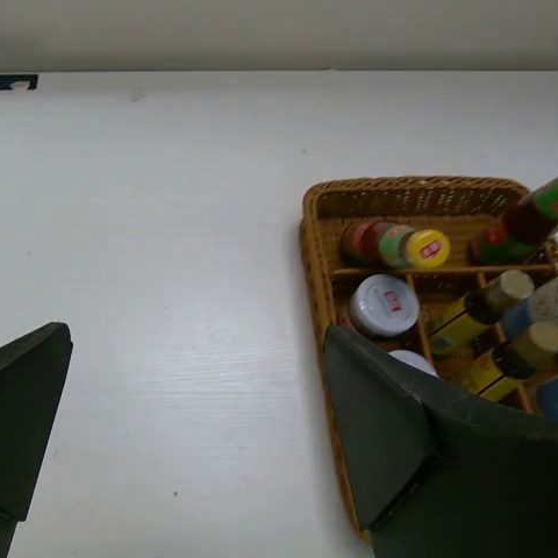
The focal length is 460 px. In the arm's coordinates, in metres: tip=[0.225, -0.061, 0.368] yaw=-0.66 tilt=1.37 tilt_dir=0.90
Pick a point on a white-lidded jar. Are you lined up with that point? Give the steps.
White-lidded jar: pixel (384, 305)
Where the gripper would land, going straight down: (180, 460)
Offset right in the image ~ 0.187 m
Offset up in the image ~ 0.130 m
Image right, in the arm's axes = (cos(yaw), sin(yaw)) = (cos(-0.66), sin(-0.66)) = (0.790, -0.613)
Image up, in the arm's axes = (-sin(yaw), cos(yaw)) = (0.613, 0.790)
Move = offset right * image right + offset up * image up = 0.187 * (0.790, -0.613) + 0.130 * (0.613, 0.790) = (0.227, -0.012) m
New position = tip + move = (0.225, -0.061) + (0.227, -0.012) = (0.452, -0.073) m
Distance to move = sqrt(0.227**2 + (-0.012)**2) = 0.227 m
Lined up (within 0.02 m)? 0.227 >= 0.02, so no
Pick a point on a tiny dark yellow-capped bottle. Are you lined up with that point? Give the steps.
Tiny dark yellow-capped bottle: pixel (481, 307)
Where the gripper would land, going straight down: (180, 460)
Offset right in the image ~ 0.268 m
Offset up in the image ~ 0.121 m
Image right, in the arm's axes = (cos(yaw), sin(yaw)) = (cos(-0.66), sin(-0.66)) = (0.790, -0.613)
Image up, in the arm's axes = (-sin(yaw), cos(yaw)) = (0.613, 0.790)
Move = offset right * image right + offset up * image up = 0.268 * (0.790, -0.613) + 0.121 * (0.613, 0.790) = (0.286, -0.069) m
New position = tip + move = (0.225, -0.061) + (0.286, -0.069) = (0.511, -0.130) m
Distance to move = sqrt(0.286**2 + (-0.069)**2) = 0.294 m
Lined up (within 0.02 m)? 0.294 >= 0.02, so no
